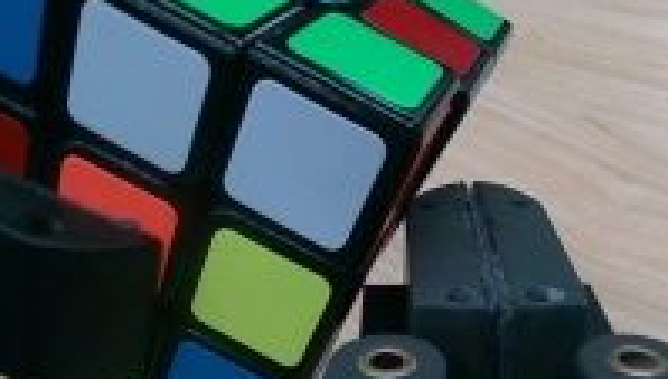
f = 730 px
Is the spot at (471, 142) nearer the camera than the spot at (438, 360) is?
1. No 2. Yes
1

For this image, determine the depth of the spot at (599, 28).
1. 15.6in 2. 7.3in
1

What distance separates the spot at (250, 105) from the camera?
1. 0.8in 2. 5.6in 3. 2.9in 4. 1.5in
3

Please give distance of the spot at (471, 142) from the spot at (438, 360).
1. 21.1in 2. 2.8in 3. 10.7in 4. 5.5in
3

